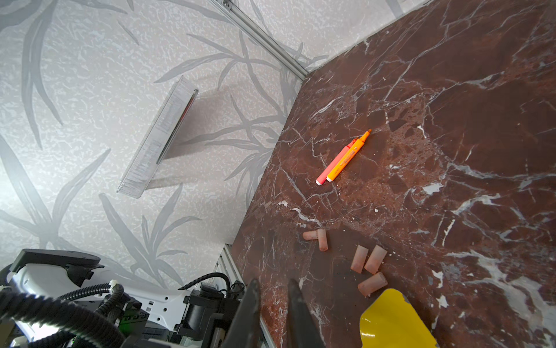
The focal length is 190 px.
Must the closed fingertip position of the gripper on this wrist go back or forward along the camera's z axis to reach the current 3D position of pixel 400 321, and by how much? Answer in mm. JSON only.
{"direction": "forward", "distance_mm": 123}

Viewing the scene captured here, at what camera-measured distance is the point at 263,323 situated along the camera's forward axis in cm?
42.6

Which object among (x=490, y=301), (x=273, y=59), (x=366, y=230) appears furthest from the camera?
(x=273, y=59)

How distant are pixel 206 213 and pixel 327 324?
1.827 feet

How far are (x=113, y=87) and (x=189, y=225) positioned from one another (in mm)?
477

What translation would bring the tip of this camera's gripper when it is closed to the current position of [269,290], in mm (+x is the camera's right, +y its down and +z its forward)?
(-2, 197, 356)

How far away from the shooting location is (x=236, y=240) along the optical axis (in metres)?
0.713

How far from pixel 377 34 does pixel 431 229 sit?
47.7 centimetres

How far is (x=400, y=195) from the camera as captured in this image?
0.290m

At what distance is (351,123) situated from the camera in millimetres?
444

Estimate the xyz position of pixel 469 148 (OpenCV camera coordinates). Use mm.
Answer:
(247, -32, 243)

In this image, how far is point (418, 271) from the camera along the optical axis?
23.6 centimetres

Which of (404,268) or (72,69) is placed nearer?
(404,268)

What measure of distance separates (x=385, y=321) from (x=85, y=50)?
0.888 metres

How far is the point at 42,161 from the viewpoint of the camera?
1.785 ft

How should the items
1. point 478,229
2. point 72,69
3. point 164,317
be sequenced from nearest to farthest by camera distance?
point 478,229 → point 164,317 → point 72,69

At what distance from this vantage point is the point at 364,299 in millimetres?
274

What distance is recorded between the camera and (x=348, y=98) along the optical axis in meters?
0.491

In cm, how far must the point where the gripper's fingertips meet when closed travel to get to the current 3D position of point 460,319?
22.9

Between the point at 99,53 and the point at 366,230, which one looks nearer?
the point at 366,230

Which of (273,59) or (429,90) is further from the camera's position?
(273,59)

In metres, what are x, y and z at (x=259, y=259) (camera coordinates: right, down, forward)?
(-0.031, 0.216, 0.537)

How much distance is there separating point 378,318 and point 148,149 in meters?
0.611

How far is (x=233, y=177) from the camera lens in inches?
30.40

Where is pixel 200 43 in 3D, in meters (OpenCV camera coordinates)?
(-0.241, -0.428, 0.675)

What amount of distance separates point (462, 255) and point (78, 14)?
95.3 cm

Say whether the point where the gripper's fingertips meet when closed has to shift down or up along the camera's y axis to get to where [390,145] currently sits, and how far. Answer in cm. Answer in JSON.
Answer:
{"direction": "up", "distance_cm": 9.8}
